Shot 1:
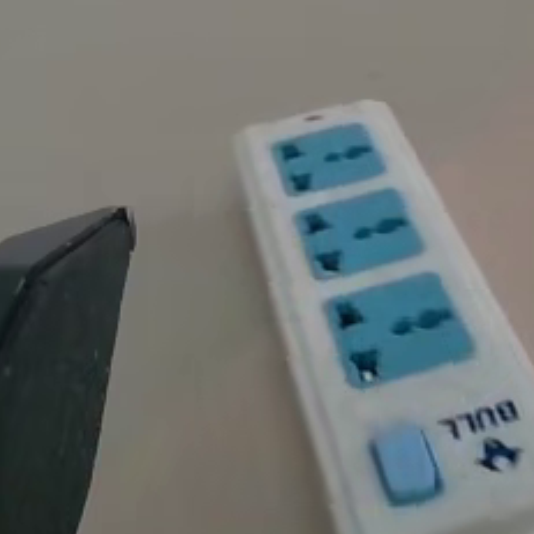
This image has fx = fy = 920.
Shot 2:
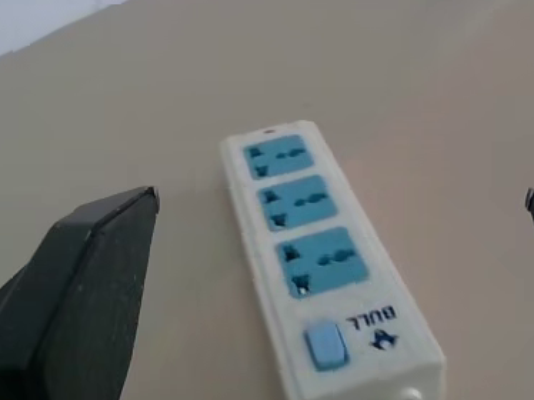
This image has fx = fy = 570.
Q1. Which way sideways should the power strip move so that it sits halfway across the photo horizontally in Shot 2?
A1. left

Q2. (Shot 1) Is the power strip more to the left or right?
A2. right

